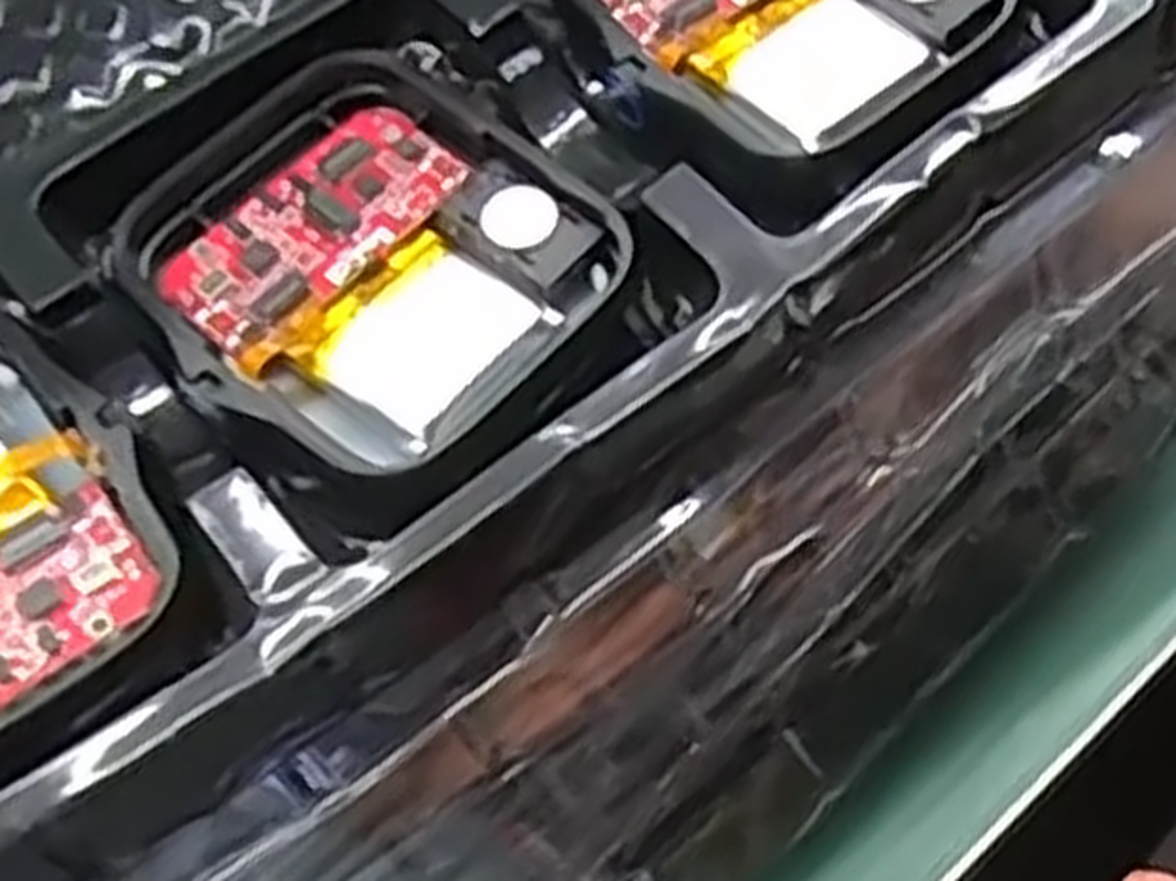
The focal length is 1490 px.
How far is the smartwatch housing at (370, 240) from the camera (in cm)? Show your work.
Endpoints: (196, 408), (515, 132)
Actual size ≈ 4.0 cm
Size in the image = √((515 − 196)² + (408 − 132)²) = 422 px
Depth = focal length × actual size / size in the image = 1490 × 4.0 / 422 = 14.1 cm
